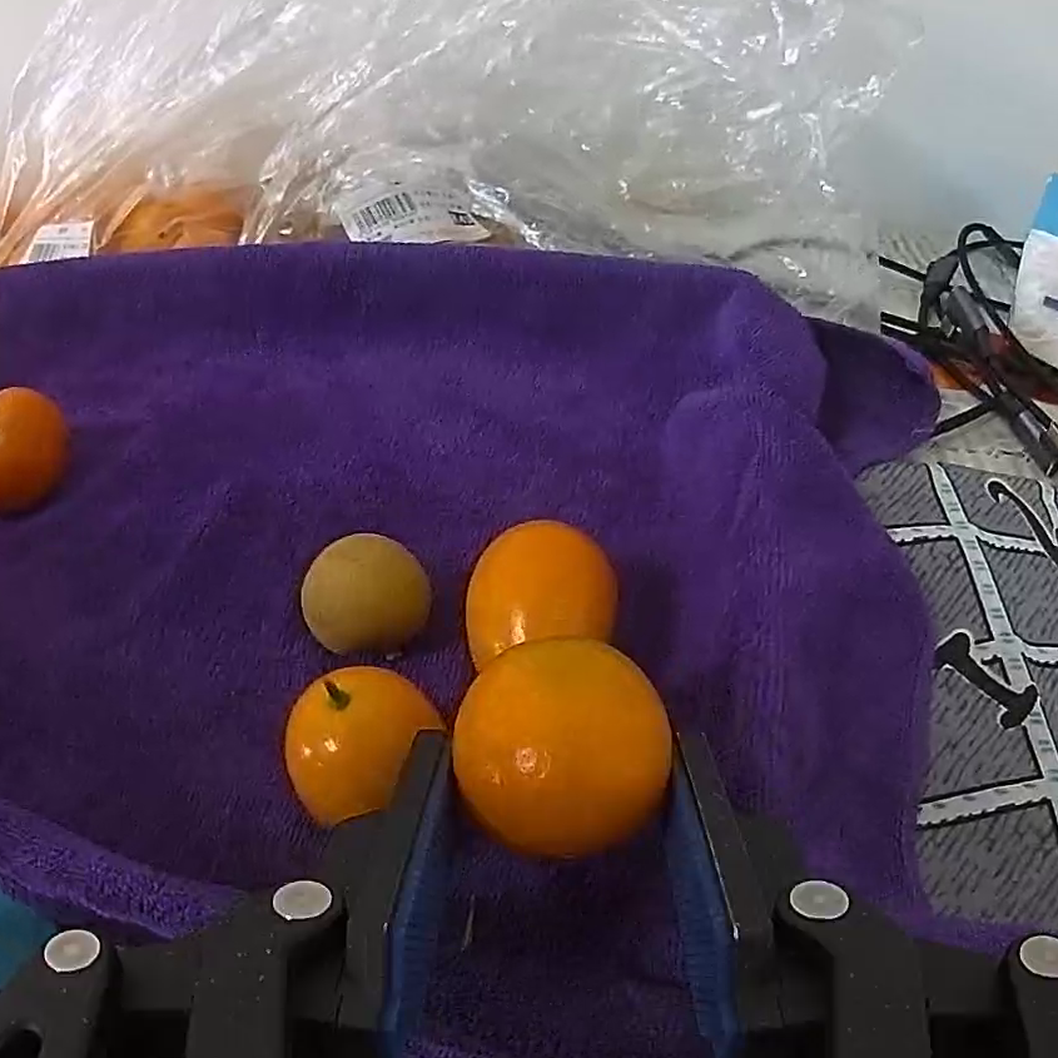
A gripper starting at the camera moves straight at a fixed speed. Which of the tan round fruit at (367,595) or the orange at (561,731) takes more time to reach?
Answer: The tan round fruit.
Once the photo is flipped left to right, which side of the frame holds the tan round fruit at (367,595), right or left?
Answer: Right.
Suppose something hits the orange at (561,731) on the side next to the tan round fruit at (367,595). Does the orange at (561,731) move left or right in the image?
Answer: Right.
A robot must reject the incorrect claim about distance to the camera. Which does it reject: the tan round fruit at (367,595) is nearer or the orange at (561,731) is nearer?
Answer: The tan round fruit is nearer.
